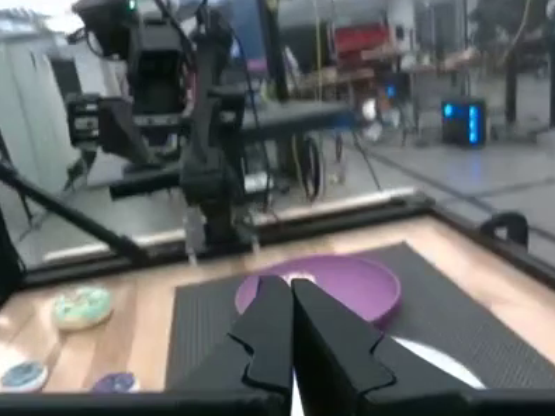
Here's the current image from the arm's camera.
> How wide is the green donut, for grasping purposes? (Unit: cm)
Roughly 7.8 cm.
> Camera-to-green donut range? (Unit: cm)
Approximately 61.0 cm.
